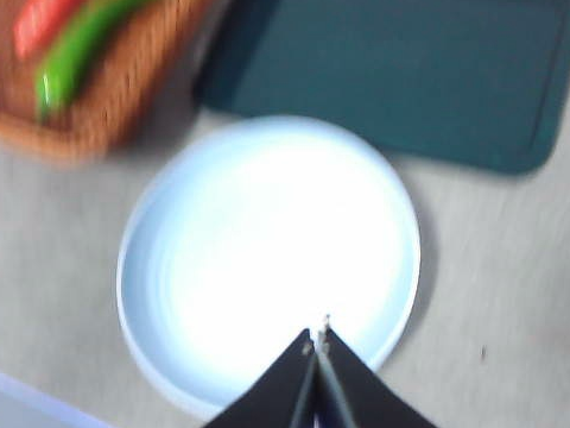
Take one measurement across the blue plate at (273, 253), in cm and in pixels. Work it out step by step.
Actual size ≈ 20.1 cm
Edges: (118, 301), (414, 214)
Size in pixels = √((414 - 118)² + (301 - 214)²) = 309 px
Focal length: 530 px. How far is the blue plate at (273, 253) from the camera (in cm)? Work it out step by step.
Depth = focal length × actual size / size in pixels = 530 × 20.1 / 309 = 34.5 cm
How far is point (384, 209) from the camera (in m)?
0.358
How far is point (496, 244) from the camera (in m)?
0.338
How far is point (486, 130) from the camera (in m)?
0.362
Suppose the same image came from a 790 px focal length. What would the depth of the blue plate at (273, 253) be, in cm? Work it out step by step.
Depth = focal length × actual size / size in pixels = 790 × 20.1 / 309 = 51.4 cm
